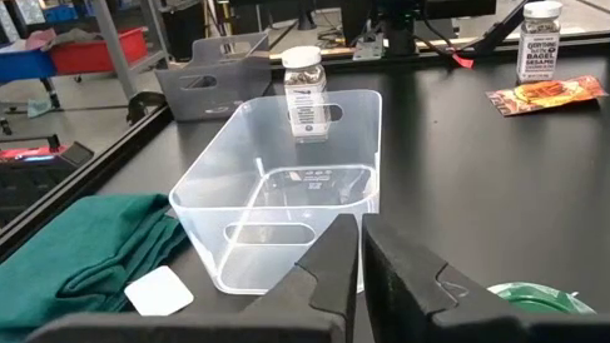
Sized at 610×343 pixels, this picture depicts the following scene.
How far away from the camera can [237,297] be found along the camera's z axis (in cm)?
30.0

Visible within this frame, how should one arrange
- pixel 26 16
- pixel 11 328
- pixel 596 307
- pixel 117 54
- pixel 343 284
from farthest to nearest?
pixel 26 16 > pixel 117 54 > pixel 11 328 > pixel 596 307 > pixel 343 284

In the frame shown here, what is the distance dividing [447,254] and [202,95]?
1.394 feet

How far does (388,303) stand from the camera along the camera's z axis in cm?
7.7

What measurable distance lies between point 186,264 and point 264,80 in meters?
0.409

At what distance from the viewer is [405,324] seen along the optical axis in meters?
0.068

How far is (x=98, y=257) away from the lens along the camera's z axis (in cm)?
31.3

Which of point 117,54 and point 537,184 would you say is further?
point 117,54

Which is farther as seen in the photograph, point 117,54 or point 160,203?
point 117,54

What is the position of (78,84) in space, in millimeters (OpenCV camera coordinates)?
(-2427, -936, 4399)

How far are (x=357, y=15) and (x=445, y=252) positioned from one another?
850mm

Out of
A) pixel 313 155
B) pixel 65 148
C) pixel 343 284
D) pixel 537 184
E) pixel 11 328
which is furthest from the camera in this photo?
pixel 65 148

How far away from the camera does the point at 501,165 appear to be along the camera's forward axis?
0.396 m

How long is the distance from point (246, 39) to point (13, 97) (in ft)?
13.511

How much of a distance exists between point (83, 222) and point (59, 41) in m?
3.337

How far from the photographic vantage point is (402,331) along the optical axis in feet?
0.230

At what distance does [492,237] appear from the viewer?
12.27 inches

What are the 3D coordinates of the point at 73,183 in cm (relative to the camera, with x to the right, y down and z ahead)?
(-25.8, 1.3, 46.2)

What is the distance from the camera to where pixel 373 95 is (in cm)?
38.1

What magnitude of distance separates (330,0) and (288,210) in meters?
0.913

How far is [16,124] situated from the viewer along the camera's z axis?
11.578ft

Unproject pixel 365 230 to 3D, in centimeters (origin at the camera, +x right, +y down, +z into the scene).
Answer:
(1.4, 1.4, 9.4)

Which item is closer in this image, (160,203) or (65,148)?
(160,203)
